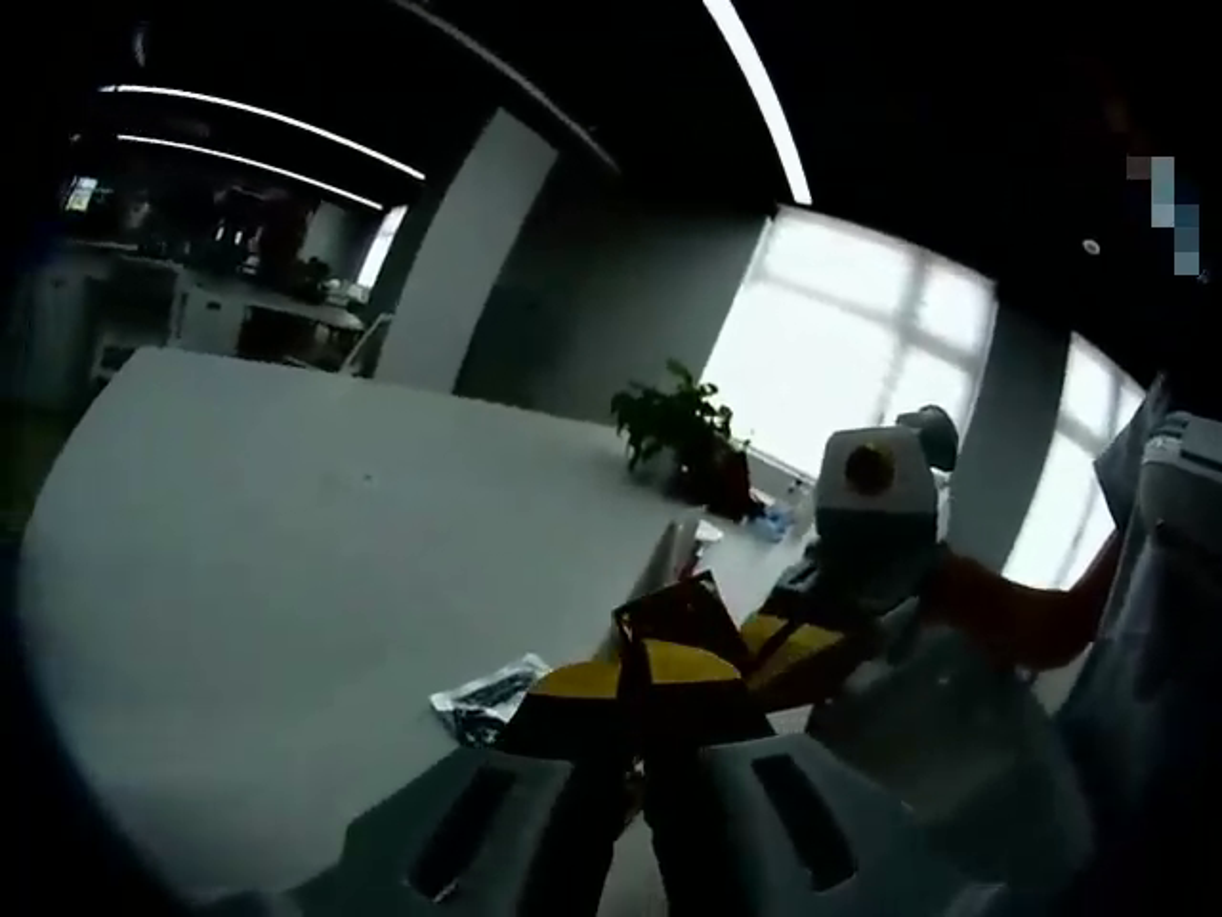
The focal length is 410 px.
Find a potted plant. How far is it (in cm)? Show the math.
Location: (676, 428)
Edges: (629, 462), (729, 432)
Size in pixels = √((729 − 629)² + (462 − 432)²) = 104 px
Real size ≈ 30.0 cm
Depth = focal length × real size ÷ size in pixels = 410 × 30.0 ÷ 104 = 118.3 cm
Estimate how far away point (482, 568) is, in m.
0.427
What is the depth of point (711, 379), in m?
2.694
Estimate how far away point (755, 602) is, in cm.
63.7
